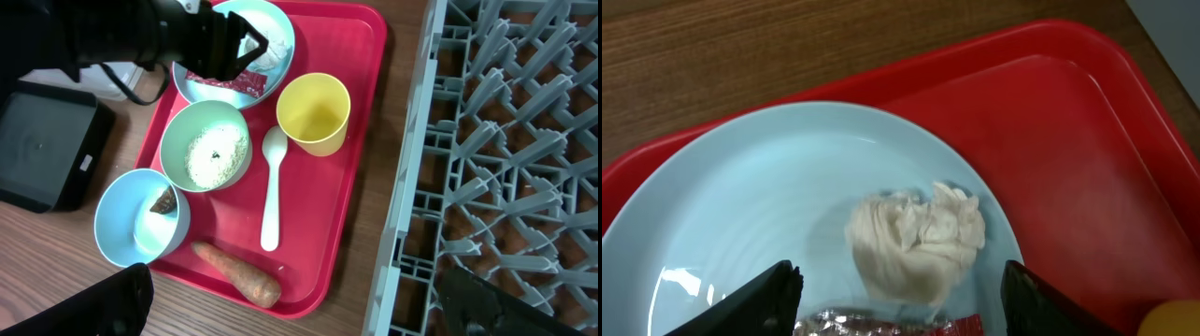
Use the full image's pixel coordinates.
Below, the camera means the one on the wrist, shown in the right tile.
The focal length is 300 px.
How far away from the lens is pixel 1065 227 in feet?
0.53

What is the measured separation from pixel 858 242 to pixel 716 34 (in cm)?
15.0

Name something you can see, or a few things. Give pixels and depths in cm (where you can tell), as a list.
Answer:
- red wrapper (893, 324)
- pale blue plate (762, 205): 15.2 cm
- white crumpled scrap (915, 243): 15.1 cm

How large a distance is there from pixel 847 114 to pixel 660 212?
0.324ft

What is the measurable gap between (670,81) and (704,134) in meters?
0.06

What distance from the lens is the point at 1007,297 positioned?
9.0 cm

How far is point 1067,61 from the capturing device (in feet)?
0.60

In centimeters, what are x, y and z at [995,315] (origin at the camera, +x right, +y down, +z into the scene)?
(4.3, 6.7, 13.7)

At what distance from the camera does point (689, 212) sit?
5.72 inches

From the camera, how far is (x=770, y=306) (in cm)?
7.5

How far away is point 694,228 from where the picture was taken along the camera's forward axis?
145 mm

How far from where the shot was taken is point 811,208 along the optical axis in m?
0.15

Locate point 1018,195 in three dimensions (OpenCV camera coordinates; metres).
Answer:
(0.063, 0.014, 0.163)

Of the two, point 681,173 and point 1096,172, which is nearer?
point 681,173

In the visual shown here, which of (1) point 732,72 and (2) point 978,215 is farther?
(1) point 732,72

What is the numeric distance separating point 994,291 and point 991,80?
4.60 inches

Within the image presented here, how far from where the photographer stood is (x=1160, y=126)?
16.3cm

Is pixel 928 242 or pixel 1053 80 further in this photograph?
pixel 1053 80
